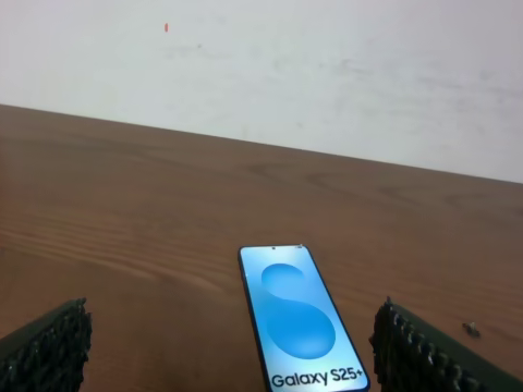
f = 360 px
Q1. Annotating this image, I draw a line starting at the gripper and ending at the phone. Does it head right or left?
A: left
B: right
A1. B

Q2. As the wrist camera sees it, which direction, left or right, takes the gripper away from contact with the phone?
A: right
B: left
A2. B

